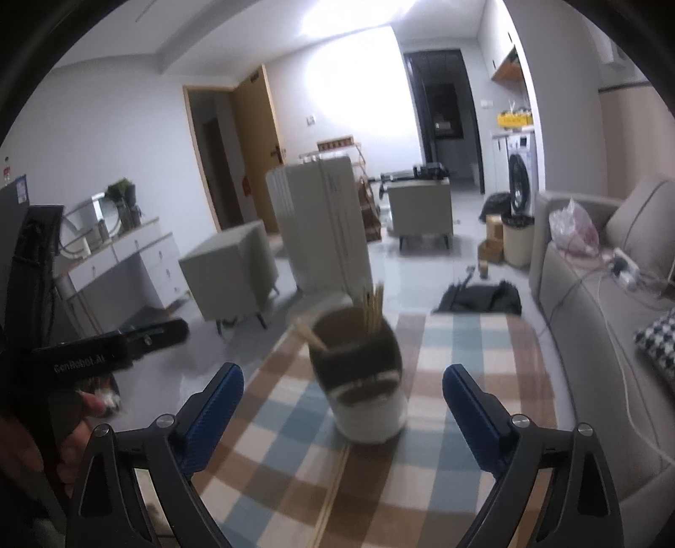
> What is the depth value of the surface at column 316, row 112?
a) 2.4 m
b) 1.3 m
a
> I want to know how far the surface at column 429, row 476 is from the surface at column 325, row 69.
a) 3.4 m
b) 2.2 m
a
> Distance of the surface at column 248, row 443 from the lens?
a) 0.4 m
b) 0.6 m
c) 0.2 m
a
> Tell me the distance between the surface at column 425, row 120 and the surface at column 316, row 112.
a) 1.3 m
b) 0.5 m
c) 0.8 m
a
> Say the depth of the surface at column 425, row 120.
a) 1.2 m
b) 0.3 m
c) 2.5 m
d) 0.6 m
c
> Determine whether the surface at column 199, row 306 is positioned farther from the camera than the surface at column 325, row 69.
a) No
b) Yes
a
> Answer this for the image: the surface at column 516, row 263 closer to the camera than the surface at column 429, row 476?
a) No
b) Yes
a
